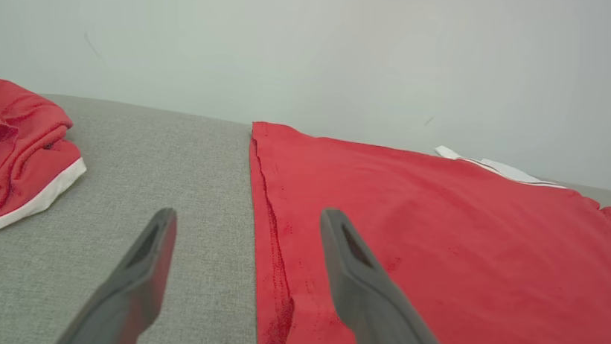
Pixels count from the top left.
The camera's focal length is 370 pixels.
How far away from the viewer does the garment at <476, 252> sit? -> In camera coordinates, the garment at <476, 252> has a depth of 30.7 cm.
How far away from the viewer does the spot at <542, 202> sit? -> In camera coordinates, the spot at <542, 202> has a depth of 43.8 cm.
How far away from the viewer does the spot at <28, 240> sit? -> In camera coordinates, the spot at <28, 240> has a depth of 20.2 cm.
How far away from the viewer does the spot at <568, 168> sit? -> In camera coordinates, the spot at <568, 168> has a depth of 76.1 cm.
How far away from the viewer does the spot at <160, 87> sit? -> In camera coordinates, the spot at <160, 87> has a depth of 56.4 cm.
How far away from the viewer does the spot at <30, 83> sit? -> In camera coordinates, the spot at <30, 83> has a depth of 52.5 cm.
